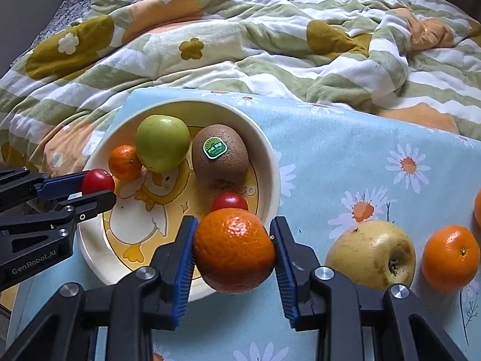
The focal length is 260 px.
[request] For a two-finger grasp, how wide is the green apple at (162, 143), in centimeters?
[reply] Approximately 5.1 cm.
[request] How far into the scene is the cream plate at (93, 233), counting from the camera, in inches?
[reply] Depth: 8.6 in.
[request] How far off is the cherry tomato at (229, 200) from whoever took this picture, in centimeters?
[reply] About 20.4 cm from the camera.
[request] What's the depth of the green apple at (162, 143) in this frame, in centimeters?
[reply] Its depth is about 22.4 cm.
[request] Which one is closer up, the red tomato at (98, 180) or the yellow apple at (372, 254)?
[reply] The yellow apple.
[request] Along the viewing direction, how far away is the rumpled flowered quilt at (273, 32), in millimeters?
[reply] I'd estimate 595 mm.
